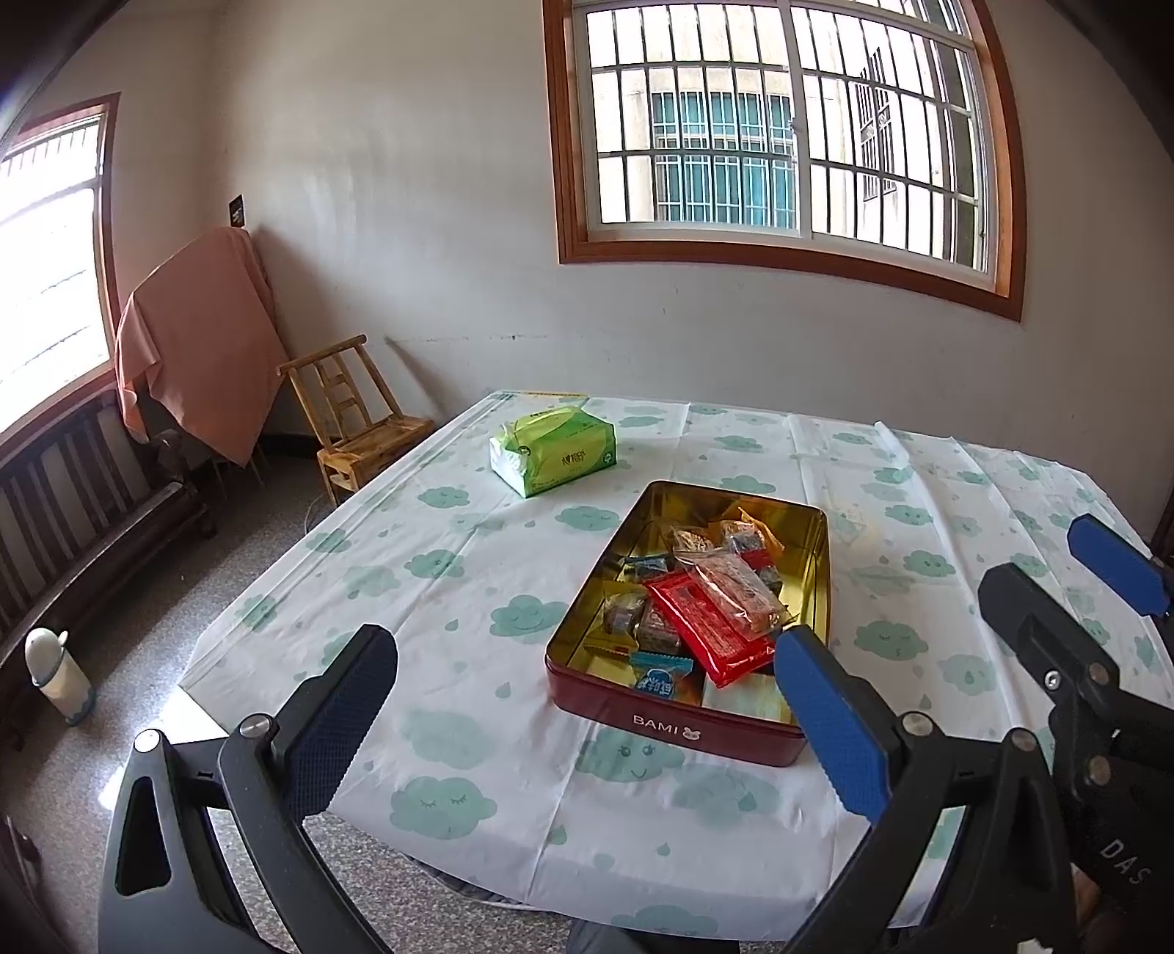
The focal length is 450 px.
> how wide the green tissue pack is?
9.1 cm
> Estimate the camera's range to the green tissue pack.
51.9 cm
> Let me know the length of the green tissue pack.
15.5 cm
